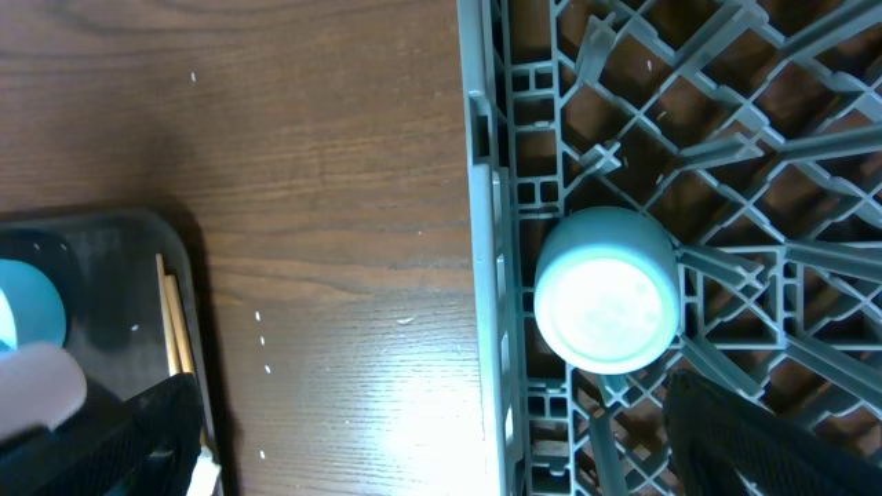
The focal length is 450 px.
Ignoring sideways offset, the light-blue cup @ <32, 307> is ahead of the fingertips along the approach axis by 0.22m.
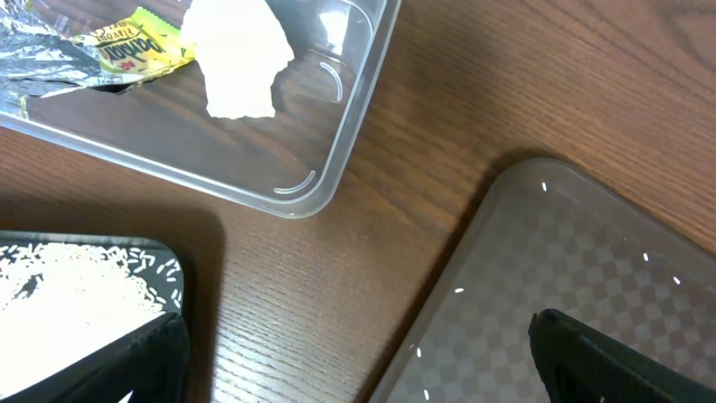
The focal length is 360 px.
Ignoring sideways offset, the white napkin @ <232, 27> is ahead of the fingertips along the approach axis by 0.17m.
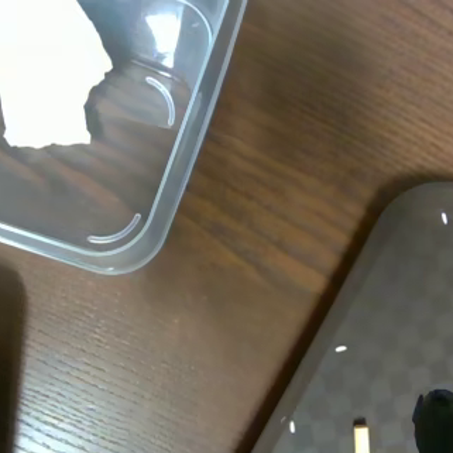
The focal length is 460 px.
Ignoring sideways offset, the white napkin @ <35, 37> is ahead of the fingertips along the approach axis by 0.17m.
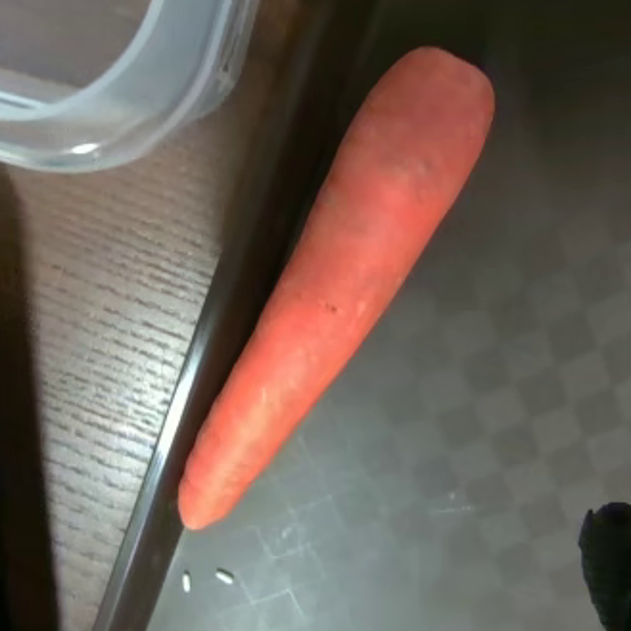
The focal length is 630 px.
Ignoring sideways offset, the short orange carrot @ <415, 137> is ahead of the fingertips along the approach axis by 0.07m.
